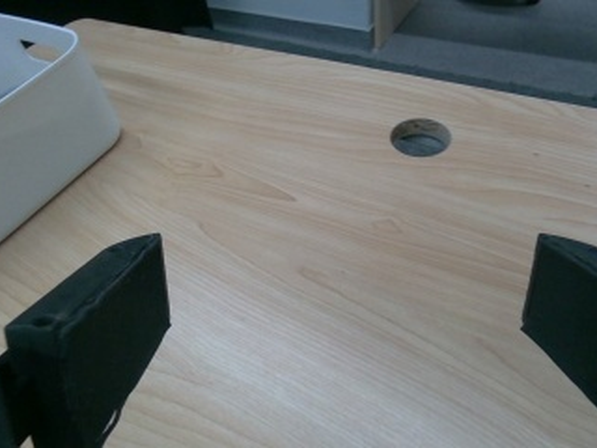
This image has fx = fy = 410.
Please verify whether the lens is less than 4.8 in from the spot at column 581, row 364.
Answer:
yep
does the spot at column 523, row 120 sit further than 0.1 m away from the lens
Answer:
yep
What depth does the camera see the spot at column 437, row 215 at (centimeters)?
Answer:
about 28.4 cm
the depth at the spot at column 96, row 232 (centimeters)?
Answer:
about 32.3 cm
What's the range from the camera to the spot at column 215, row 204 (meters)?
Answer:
about 0.323 m
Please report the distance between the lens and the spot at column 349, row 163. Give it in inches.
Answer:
about 13.0 in
